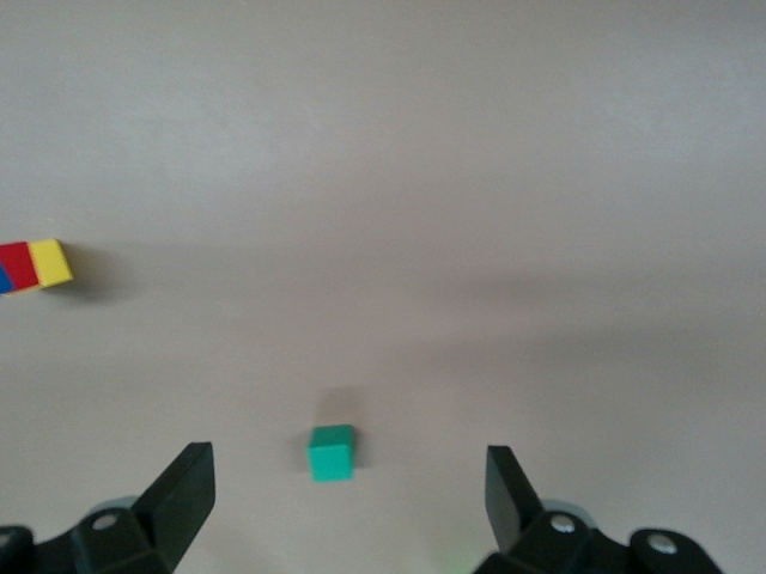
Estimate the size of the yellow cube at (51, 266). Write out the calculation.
Physical span ~ 5.3 cm
Edges: (44, 240), (57, 284)
Span in pixels = sqrt((57 - 44)**2 + (284 - 240)**2) = 46 px
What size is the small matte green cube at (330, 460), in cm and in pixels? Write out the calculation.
Physical span ~ 6.5 cm
Edges: (330, 426), (330, 480)
Span in pixels = 480 - 426 = 54 px
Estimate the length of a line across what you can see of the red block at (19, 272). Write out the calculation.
Physical span ~ 4.8 cm
Edges: (11, 245), (24, 288)
Span in pixels = sqrt((24 - 11)**2 + (288 - 245)**2) = 45 px
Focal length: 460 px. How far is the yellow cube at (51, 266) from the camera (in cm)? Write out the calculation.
Distance from the camera = focal length * physical span / span in pixels = 460 * 5.3 / 46 = 53.0 cm
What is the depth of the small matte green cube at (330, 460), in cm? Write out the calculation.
Distance from the camera = focal length * physical span / span in pixels = 460 * 6.5 / 54 = 55.4 cm
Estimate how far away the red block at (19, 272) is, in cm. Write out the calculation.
Distance from the camera = focal length * physical span / span in pixels = 460 * 4.8 / 45 = 49.1 cm
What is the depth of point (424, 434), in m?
0.608
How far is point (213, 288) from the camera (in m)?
0.560
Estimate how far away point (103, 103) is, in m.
0.512
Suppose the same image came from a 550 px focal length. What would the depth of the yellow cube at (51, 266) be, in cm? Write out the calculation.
Distance from the camera = focal length * physical span / span in pixels = 550 * 5.3 / 46 = 63.4 cm
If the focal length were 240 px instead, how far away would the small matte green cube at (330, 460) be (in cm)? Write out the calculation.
Distance from the camera = focal length * physical span / span in pixels = 240 * 6.5 / 54 = 28.9 cm
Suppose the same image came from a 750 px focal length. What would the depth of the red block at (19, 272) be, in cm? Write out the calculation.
Distance from the camera = focal length * physical span / span in pixels = 750 * 4.8 / 45 = 80.0 cm
